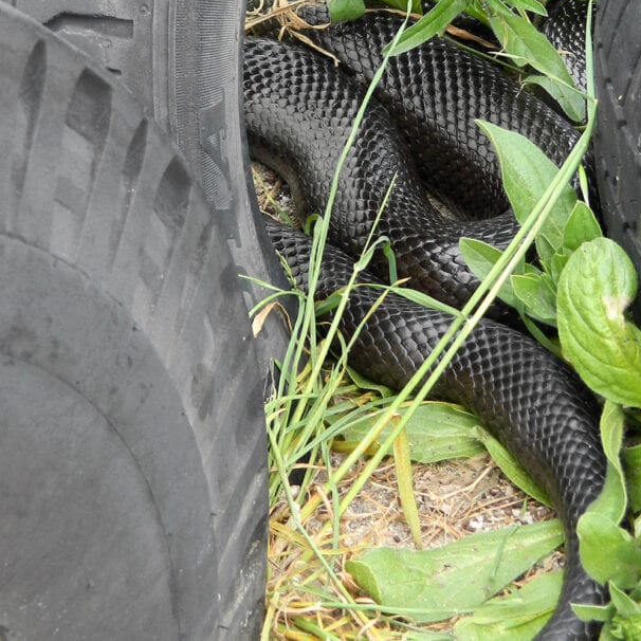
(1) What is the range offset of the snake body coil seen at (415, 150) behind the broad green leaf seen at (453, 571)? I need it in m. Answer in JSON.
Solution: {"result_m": 0.258}
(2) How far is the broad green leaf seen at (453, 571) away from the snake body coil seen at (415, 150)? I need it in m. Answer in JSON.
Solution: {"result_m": 0.313}
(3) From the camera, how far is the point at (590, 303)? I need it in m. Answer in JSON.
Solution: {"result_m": 0.741}
